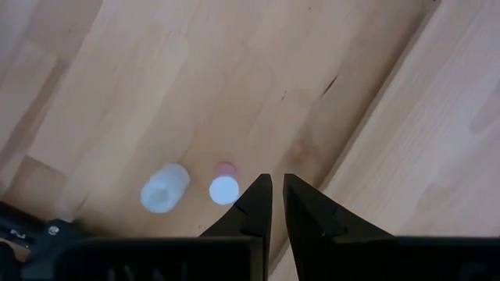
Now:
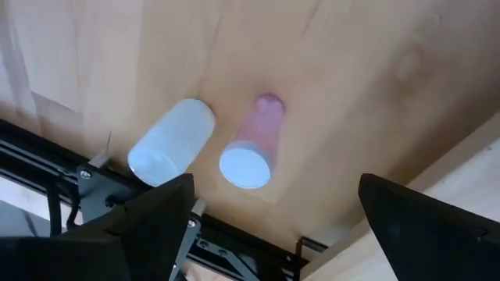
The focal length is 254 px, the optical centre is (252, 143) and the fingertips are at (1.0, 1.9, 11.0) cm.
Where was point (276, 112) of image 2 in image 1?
[232, 170]
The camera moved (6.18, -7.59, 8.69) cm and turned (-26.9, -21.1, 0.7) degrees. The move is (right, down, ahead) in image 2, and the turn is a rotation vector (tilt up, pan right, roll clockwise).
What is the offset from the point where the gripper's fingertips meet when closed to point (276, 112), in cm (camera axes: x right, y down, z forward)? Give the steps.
Same point in image 1: (232, 170)
Lens distortion: small
Corrected for the turn = (232, 170) rotated by (26.9, 21.1, -0.7) degrees = (331, 43)
Disparity in y = 43 - 112 = -69 px
Pixels from centre = 43 - 143 = -100 px
Depth = (focal length × move down - pixels from centre × move ahead) / disparity = (254 × (-7.59) - (-100) × 8.69) / (-69) = (-1927.86 - (-869)) / (-69) = -1058.86 / (-69) = 15.3 cm
Right of the camera = (x - centre x) × depth / focal length = (276 - 252) × 15.3 / 254 = 1.4 cm
Down from the camera = (y - centre y) × depth / focal length = (112 - 143) × 15.3 / 254 = -1.9 cm
Offset = (right, down, depth) - fingertips = (1.4, -1.9, 15.3) - (1.0, 1.9, 11.0) = (0.4, -3.8, 4.3) cm
Between the fingers? no
